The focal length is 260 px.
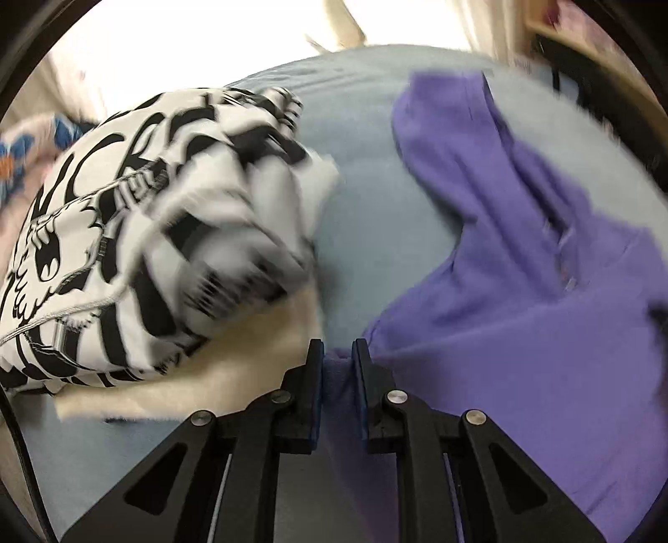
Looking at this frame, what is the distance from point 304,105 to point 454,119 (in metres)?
0.253

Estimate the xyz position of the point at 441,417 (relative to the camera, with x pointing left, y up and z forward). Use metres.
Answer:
(-0.034, -0.042, 0.068)

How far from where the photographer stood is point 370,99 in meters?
0.331

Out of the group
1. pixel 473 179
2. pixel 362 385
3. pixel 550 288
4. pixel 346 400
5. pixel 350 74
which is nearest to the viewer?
pixel 362 385

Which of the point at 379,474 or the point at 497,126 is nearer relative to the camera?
the point at 379,474

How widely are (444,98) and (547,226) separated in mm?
187

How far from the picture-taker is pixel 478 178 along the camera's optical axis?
0.184 metres

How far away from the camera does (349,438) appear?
0.105 meters

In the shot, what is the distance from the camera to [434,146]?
0.728 feet

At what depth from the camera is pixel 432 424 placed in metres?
0.061

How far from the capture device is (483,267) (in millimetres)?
159

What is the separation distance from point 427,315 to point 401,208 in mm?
117

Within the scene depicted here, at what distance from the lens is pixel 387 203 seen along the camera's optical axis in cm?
22.5

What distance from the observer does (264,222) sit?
0.074 meters

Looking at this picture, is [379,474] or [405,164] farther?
[405,164]

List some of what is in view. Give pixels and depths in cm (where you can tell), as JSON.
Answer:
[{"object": "black-and-white printed garment", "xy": [125, 230]}, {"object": "hoodie", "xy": [522, 334], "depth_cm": 11.4}]

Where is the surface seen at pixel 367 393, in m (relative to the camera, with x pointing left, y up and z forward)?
(-0.011, -0.036, 0.077)

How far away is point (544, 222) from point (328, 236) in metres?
0.192
